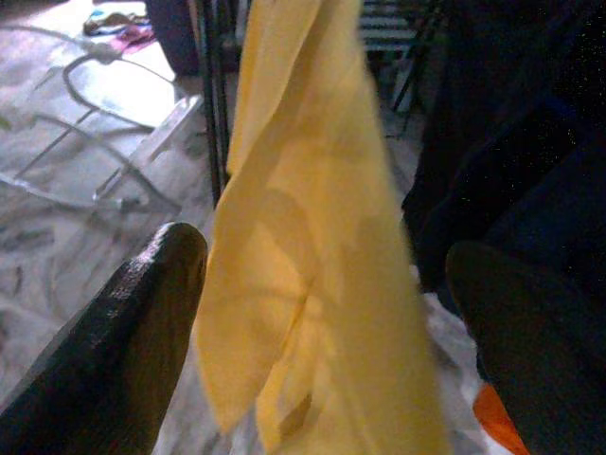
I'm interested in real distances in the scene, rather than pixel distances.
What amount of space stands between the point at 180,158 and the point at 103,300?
114.9 centimetres

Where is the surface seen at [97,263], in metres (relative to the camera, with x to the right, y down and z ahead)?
(-0.495, 0.085, 0.907)

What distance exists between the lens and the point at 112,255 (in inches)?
36.33

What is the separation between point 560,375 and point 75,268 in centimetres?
101.5

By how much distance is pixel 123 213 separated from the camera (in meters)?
1.009

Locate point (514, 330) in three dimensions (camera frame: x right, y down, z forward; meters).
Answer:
(0.041, 0.020, 0.074)

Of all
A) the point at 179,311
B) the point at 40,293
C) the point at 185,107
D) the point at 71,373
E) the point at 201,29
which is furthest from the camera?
the point at 185,107

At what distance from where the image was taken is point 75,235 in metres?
0.954

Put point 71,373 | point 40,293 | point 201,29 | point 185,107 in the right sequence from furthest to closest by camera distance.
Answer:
point 185,107 > point 40,293 > point 201,29 > point 71,373

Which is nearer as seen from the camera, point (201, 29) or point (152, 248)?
point (152, 248)

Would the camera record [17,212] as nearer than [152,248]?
No

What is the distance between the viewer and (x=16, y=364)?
751 millimetres

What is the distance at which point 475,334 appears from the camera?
90 millimetres

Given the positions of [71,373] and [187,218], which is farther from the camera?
[187,218]

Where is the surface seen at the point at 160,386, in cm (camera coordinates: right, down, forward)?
(-2.7, 3.0, 7.2)

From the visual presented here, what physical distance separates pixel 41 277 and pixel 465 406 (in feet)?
3.168

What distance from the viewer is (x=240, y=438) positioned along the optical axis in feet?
2.255

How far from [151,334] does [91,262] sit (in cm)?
97.0

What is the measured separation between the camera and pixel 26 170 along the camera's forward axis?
1.095 meters

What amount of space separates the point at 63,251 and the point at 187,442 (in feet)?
1.803

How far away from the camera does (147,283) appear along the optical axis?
0.069 m

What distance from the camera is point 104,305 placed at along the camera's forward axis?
6.4cm
